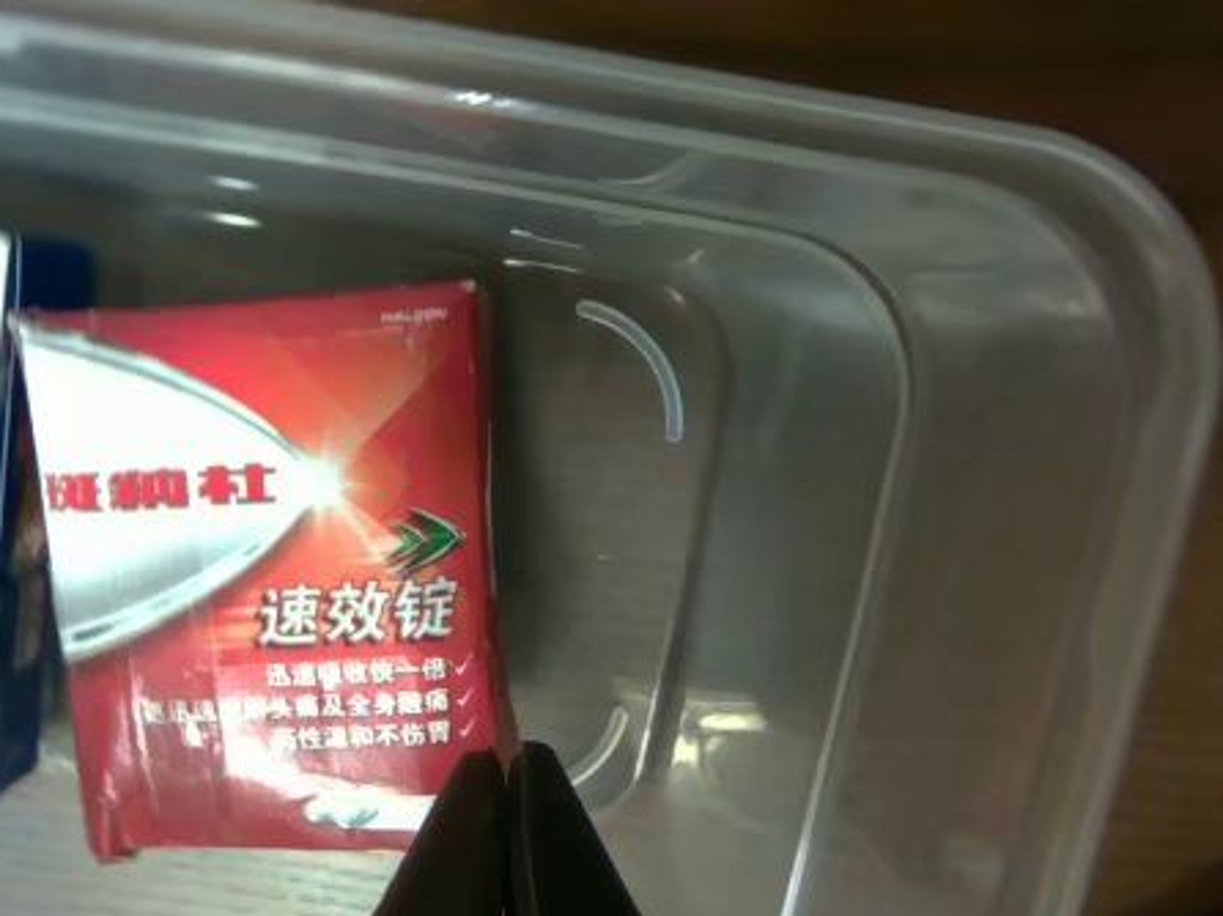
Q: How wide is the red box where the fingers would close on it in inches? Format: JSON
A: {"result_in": 2.6}
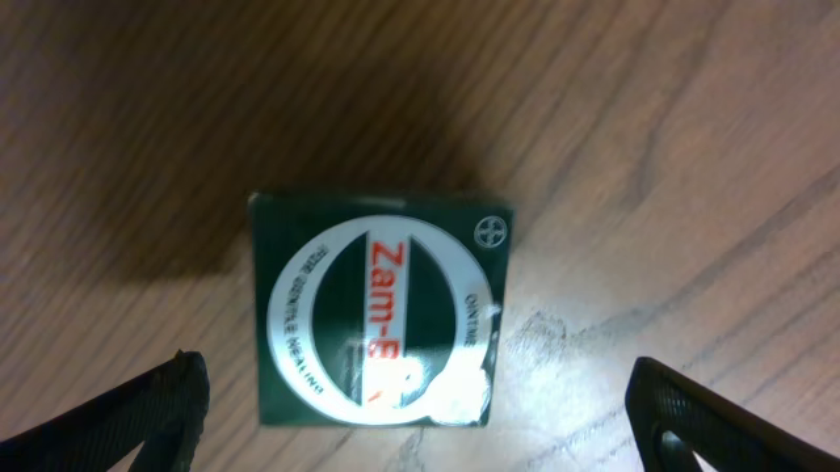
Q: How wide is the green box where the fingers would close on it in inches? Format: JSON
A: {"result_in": 2.4}
